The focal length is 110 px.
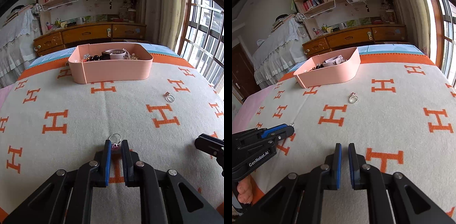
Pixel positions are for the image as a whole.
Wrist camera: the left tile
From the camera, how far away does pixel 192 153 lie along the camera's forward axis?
0.368ft

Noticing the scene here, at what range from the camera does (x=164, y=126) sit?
0.14 metres

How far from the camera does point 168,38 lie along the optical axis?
1.714 feet

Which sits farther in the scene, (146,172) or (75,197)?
(146,172)

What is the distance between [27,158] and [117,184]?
13.6 cm

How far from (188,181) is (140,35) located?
46.28 inches

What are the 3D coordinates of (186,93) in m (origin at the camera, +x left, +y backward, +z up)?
(-0.164, -0.190, 0.044)

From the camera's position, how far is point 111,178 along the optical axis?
10.2 centimetres

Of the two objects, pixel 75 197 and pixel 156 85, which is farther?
pixel 156 85

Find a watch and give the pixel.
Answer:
(115, 53)

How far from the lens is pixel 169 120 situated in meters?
0.15

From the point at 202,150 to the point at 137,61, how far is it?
18.2 centimetres

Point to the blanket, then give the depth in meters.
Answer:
[80, 106], 0.168 meters

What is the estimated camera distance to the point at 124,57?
221 mm

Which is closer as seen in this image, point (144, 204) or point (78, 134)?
point (144, 204)

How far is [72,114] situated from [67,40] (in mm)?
1062

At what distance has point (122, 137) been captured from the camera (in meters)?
0.13

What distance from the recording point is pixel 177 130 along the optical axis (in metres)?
0.14

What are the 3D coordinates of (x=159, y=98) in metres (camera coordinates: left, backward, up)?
(-0.086, -0.177, 0.025)

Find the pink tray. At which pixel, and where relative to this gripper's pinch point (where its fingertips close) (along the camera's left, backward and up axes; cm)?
(113, 72), offset (0.1, -6.5, 11.6)
